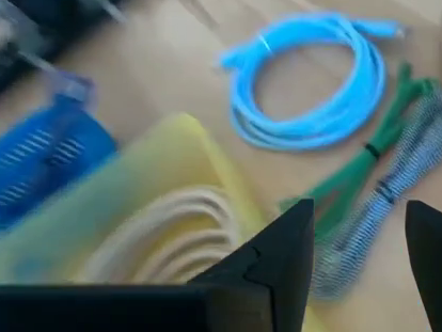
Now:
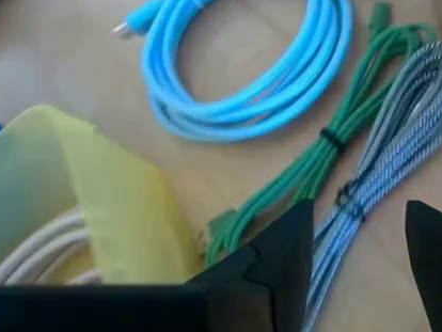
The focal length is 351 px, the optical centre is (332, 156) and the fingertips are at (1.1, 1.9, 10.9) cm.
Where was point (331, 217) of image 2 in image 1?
[371, 199]
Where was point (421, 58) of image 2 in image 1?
[432, 100]
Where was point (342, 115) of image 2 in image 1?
[379, 135]
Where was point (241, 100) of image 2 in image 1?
[308, 121]
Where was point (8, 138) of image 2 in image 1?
[161, 133]
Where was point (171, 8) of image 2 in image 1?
[253, 55]
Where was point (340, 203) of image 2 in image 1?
[378, 191]
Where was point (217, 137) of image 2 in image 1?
[286, 146]
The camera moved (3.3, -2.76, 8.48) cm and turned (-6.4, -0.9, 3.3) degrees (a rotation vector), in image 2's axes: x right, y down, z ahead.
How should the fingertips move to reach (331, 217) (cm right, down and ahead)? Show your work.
Same point in image 1: (371, 199)
Lens distortion: small
Corrected for the turn = (371, 199) rotated by (6.4, 0.9, -3.3) degrees = (378, 157)
Disparity in y = 157 - 217 = -60 px
Pixels from centre = 157 - 156 = 1 px
Depth = (focal length * move down - pixels from centre * move ahead) / disparity = (351 * (-2.76) - 1 * 8.48) / (-60) = (-968.76 - 8.48) / (-60) = -977.24 / (-60) = 16.3 cm
Right of the camera = (x - centre x) * depth / focal length = (331 - 332) * 16.3 / 351 = 0.0 cm
Down from the camera = (y - centre y) * depth / focal length = (217 - 156) * 16.3 / 351 = 2.8 cm
Offset = (right, down, depth) - fingertips = (0.0, 2.8, 16.3) - (1.1, 1.9, 10.9) = (-1.1, 0.9, 5.4) cm
Is that point where the fingertips would close? no
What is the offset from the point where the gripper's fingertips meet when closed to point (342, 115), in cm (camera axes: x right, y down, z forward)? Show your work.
Same point in image 1: (379, 135)
Lens distortion: small
Corrected for the turn = (379, 135) rotated by (6.4, 0.9, -3.3) degrees = (383, 92)
Disparity in x = 383 - 342 = 41 px
Pixels from centre = 383 - 332 = 51 px
Depth = (focal length * move right - pixels from centre * move ahead) / disparity = (351 * 3.3 - 51 * 8.48) / 41 = (1158.3 - 432.48) / 41 = 725.82 / 41 = 17.7 cm
Right of the camera = (x - centre x) * depth / focal length = (342 - 332) * 17.7 / 351 = 0.5 cm
Down from the camera = (y - centre y) * depth / focal length = (115 - 156) * 17.7 / 351 = -2.1 cm
Offset = (right, down, depth) - fingertips = (0.5, -2.1, 17.7) - (1.1, 1.9, 10.9) = (-0.6, -4.0, 6.8) cm
Is that point where the fingertips would close? no
